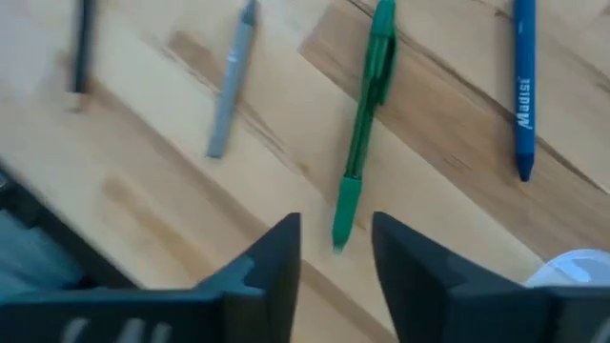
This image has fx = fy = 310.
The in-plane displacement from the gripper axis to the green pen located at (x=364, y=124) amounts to 0.017 m to the right and 0.023 m up.
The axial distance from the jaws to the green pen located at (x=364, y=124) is 0.062 m.
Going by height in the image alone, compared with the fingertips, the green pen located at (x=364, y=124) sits higher.
